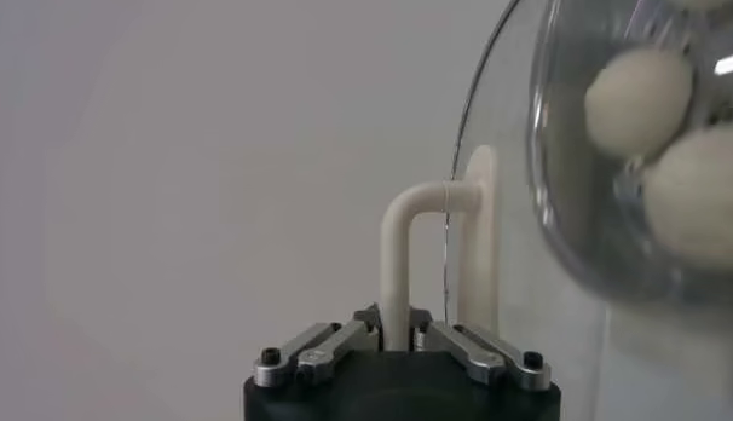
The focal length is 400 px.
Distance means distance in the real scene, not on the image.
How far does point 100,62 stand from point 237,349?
42.2 centimetres

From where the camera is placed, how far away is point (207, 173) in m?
0.539

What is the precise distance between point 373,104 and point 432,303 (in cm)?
28.5

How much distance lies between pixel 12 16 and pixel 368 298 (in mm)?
589

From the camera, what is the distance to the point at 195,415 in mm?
539

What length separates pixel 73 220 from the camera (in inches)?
20.97

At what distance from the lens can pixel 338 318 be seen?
0.546 metres

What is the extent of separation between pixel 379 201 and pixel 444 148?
11.6 cm

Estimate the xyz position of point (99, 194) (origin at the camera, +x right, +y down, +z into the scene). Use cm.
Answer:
(-35.5, -2.1, 53.4)

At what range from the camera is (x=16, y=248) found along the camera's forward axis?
1.739 ft

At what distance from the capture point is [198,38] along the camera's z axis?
53.6cm

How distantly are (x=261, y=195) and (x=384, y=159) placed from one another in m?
0.173

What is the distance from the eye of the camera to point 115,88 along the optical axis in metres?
0.533

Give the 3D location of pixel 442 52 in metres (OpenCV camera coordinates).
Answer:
(0.104, -0.216, 0.544)

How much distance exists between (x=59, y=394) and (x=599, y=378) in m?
0.719

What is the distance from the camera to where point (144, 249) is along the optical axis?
1.762 feet

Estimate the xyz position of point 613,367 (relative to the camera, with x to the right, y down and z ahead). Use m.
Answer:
(0.308, 0.195, 0.481)

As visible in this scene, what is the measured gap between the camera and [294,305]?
543 millimetres
